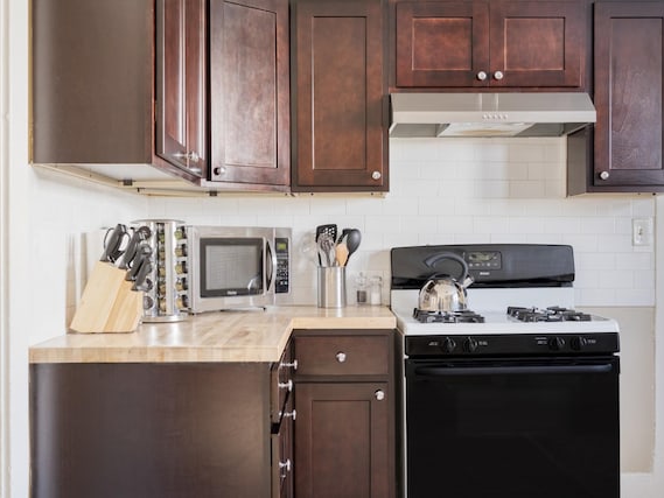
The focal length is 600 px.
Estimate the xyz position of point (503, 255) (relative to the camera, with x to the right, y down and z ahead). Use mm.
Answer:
(793, 32, 2780)

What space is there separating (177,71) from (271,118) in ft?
1.97

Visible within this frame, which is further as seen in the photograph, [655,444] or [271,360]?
[655,444]

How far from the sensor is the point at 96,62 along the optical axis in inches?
64.2

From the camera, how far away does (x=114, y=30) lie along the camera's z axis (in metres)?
1.63

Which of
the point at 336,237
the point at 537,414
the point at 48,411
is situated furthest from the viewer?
the point at 336,237

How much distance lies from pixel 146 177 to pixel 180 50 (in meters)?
0.50

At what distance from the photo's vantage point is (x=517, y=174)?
285 centimetres

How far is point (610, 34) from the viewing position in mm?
2505

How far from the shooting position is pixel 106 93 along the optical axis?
5.34ft

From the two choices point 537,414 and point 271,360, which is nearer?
point 271,360

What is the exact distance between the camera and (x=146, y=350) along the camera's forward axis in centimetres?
164

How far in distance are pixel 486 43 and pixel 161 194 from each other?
1569 millimetres

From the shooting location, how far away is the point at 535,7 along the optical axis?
2505 mm

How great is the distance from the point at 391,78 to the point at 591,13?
88cm

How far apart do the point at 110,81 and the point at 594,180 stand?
1941mm

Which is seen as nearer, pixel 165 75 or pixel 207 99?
pixel 165 75

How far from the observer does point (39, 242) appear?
172 centimetres

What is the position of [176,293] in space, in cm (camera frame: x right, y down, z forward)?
(-58, 17, 225)

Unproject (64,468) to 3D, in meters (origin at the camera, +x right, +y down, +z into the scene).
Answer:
(-0.73, 0.60, 1.64)

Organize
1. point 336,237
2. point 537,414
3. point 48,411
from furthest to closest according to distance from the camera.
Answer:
point 336,237, point 537,414, point 48,411

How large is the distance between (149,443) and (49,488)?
0.30 metres

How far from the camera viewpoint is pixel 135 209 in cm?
266
